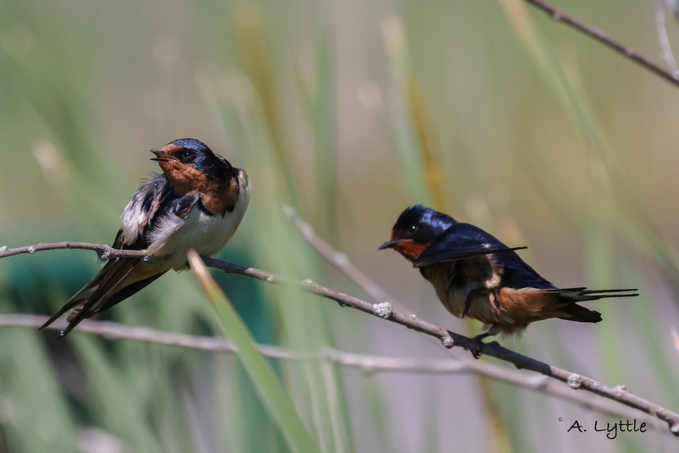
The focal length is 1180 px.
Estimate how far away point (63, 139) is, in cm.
50.7
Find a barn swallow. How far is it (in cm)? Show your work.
Pixel: (485, 273)
Edges: (391, 231), (600, 320)
Apparent size = sqrt((600 - 391)^2 + (320 - 231)^2) = 227 px
Physical size ≈ 11.8 cm
Depth = focal length * physical size / apparent size = 1180 * 11.8 / 227 = 61.3 cm
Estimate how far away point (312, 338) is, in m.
0.41
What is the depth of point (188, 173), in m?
0.57
